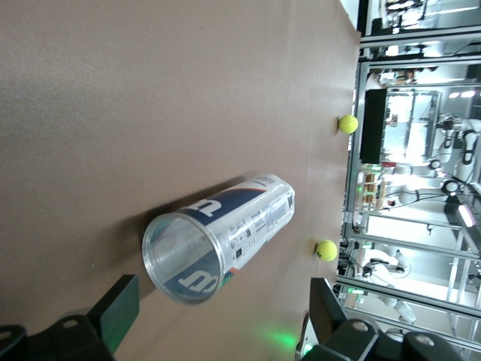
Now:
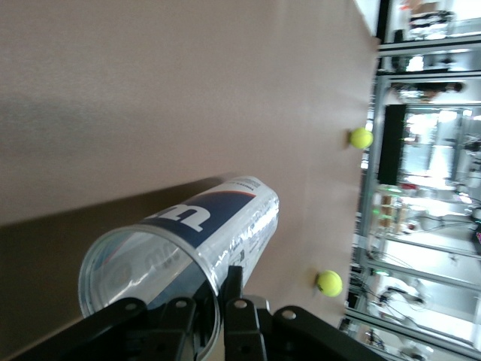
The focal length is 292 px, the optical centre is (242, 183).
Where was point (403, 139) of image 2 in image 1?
[384, 121]
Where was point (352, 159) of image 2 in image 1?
[341, 142]
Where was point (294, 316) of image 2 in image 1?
on the gripper
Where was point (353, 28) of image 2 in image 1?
[340, 28]
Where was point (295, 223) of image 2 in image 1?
[302, 200]
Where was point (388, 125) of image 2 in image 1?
[369, 108]
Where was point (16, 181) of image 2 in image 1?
[174, 174]
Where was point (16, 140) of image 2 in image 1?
[174, 150]
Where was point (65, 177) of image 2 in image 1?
[190, 170]
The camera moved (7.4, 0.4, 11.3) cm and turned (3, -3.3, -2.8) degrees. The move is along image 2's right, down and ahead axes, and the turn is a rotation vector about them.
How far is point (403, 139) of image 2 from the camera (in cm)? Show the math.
Match in image 1: (384, 121)
Lens distortion: small
Corrected for the turn = (384, 121) rotated by (-3, 3.3, 2.8) degrees = (407, 143)
Disparity in x = 407 − 403 = 4 px, too small to triangulate
Depth by eye ≈ 172.2 cm
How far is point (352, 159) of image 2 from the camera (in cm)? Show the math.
Match in image 1: (341, 142)
Lens distortion: small
Corrected for the turn = (341, 142) rotated by (-3, 3.3, 2.8) degrees = (361, 162)
Disparity in x = 361 − 352 = 9 px, too small to triangulate
Depth by eye ≈ 105.0 cm
